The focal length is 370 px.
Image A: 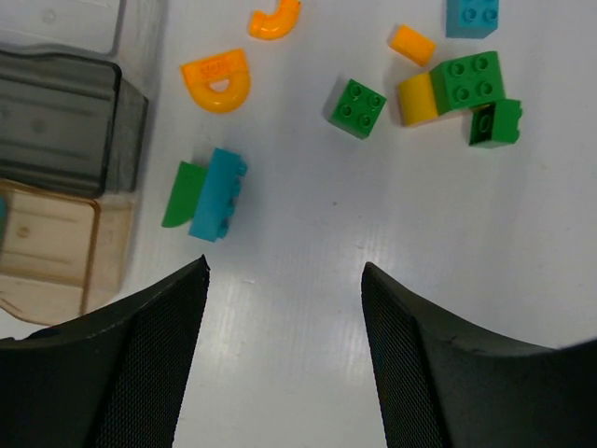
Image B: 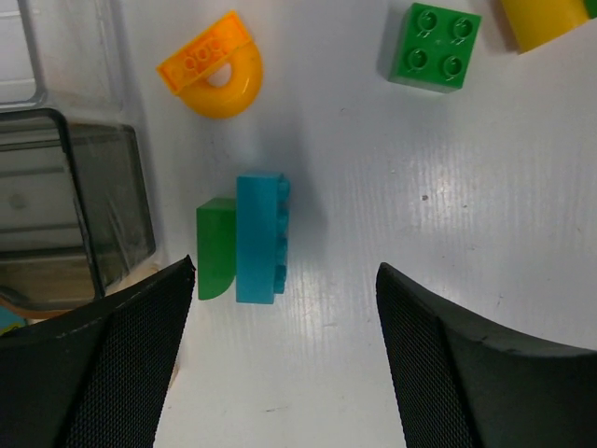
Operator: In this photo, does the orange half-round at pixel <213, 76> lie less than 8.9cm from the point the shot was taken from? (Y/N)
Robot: N.
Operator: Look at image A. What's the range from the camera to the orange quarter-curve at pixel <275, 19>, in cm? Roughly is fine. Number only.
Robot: 27
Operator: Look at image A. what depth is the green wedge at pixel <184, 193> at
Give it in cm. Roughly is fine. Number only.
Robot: 25
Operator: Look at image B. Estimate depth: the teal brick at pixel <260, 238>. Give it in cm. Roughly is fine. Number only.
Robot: 17
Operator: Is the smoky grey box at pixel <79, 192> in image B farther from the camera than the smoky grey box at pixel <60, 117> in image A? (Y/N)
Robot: N.
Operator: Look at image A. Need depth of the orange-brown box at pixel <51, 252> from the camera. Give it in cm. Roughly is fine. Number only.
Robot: 27
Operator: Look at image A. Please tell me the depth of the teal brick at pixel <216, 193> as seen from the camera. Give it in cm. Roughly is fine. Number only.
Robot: 25
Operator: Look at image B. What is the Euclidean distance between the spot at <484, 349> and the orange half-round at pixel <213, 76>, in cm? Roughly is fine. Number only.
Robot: 17
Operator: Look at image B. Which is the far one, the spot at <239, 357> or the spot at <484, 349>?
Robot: spot at <239, 357>
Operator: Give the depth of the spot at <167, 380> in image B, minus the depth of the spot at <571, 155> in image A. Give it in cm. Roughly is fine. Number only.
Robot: -18
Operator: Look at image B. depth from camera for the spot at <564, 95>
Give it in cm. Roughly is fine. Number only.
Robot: 18
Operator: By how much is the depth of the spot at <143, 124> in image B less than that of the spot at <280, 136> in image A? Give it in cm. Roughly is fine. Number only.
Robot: 9
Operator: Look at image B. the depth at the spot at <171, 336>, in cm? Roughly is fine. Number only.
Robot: 13
